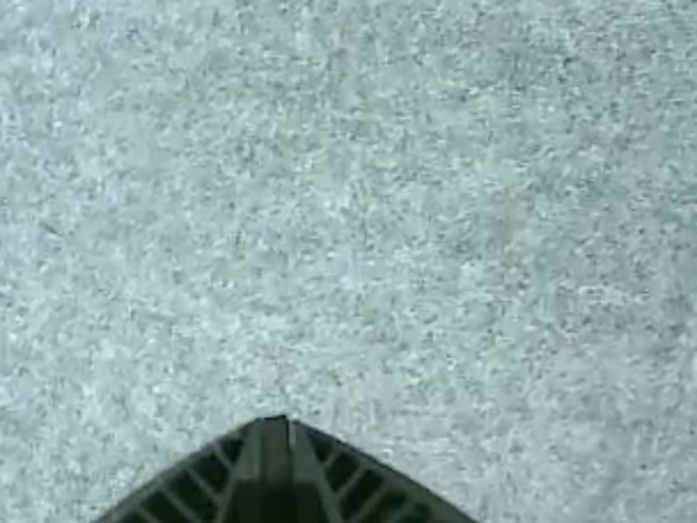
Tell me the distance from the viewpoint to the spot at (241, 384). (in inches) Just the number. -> 13.5
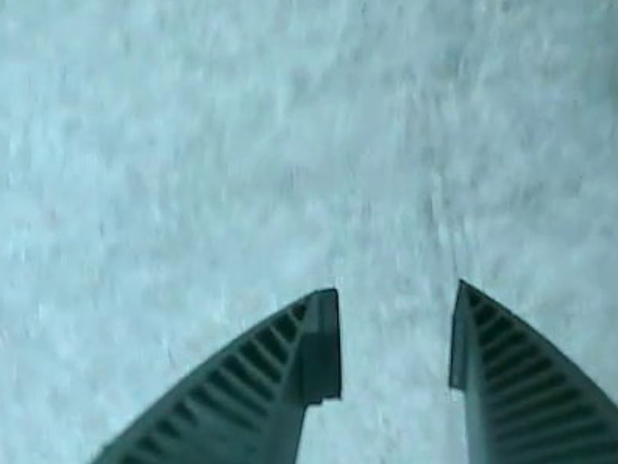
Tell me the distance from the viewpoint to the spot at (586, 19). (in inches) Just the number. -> 10.8
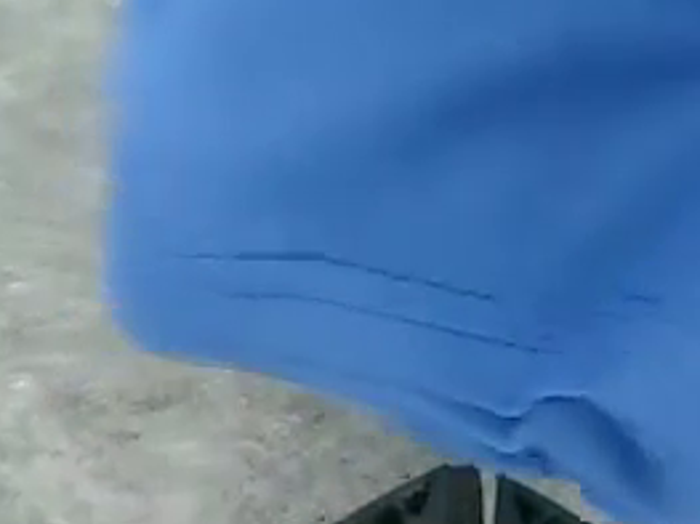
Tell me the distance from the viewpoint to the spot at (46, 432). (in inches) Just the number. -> 10.4
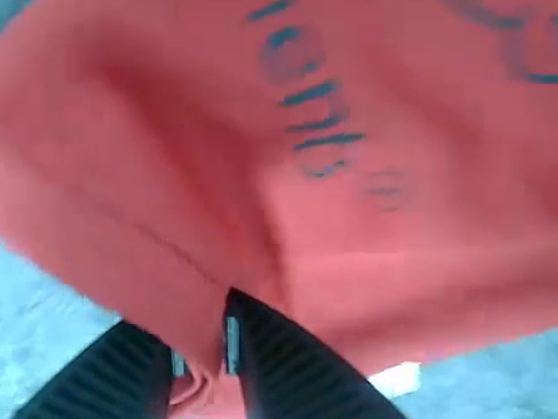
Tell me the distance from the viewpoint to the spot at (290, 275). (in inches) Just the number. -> 6.1
